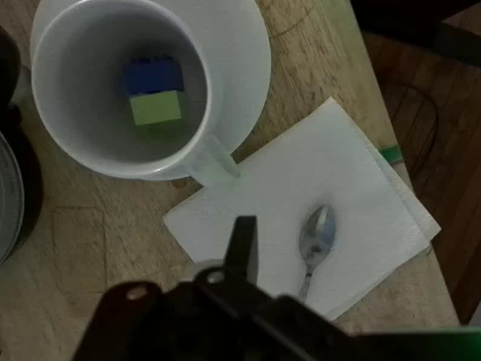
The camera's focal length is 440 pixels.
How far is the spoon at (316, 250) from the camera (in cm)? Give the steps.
Actual span ≈ 2.3 cm
Edge pixels: (299, 243), (326, 255)
Span in pixels = √((326 - 299)² + (255 - 243)²) = 30 px
Depth = focal length × actual span / span in pixels = 440 × 2.3 / 30 = 33.7 cm
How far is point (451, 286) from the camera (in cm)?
132.1
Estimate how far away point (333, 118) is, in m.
0.345
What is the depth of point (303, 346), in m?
0.083
